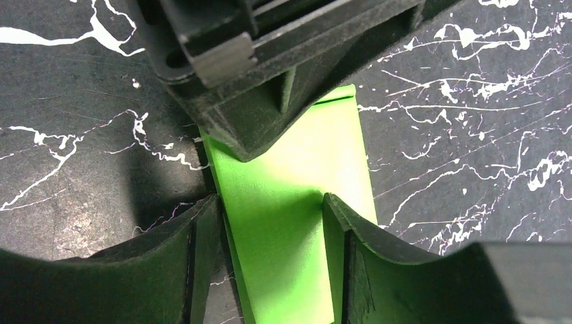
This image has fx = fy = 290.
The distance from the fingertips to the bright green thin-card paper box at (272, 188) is 0.011 m.
